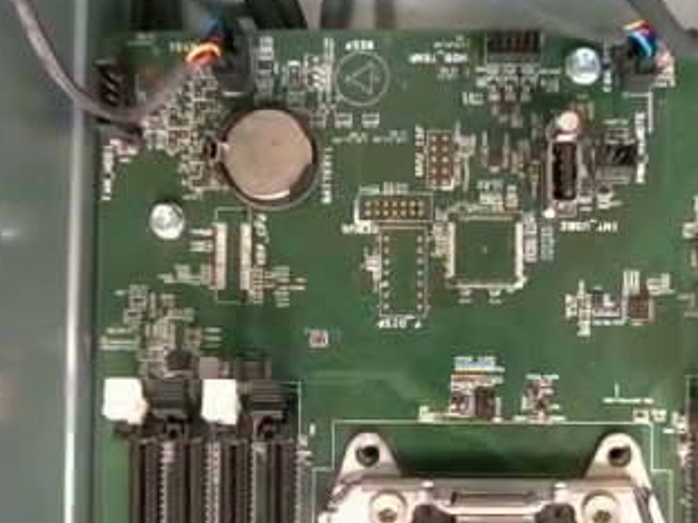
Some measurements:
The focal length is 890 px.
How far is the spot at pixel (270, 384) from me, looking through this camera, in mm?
About 187 mm

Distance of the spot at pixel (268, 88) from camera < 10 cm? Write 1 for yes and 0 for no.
0

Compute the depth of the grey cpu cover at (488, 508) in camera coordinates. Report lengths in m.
About 0.186 m

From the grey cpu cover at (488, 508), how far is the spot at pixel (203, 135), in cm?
About 10.6 cm

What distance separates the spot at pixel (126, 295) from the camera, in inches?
About 8.2 in

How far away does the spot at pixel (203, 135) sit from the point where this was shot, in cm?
About 21.1 cm

